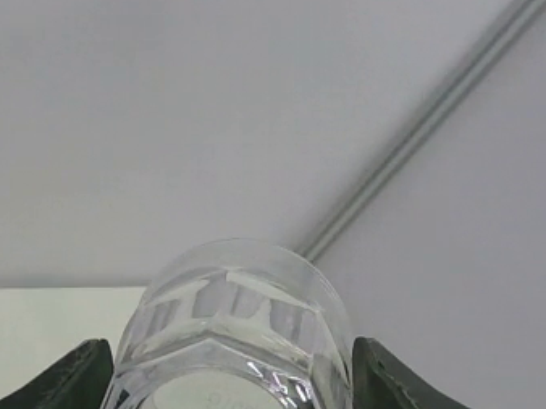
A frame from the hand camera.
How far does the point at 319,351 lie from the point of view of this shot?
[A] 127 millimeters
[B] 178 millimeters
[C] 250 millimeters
A
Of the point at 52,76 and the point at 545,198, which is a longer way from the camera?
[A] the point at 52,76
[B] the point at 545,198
B
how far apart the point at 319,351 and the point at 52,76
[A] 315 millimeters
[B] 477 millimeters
B
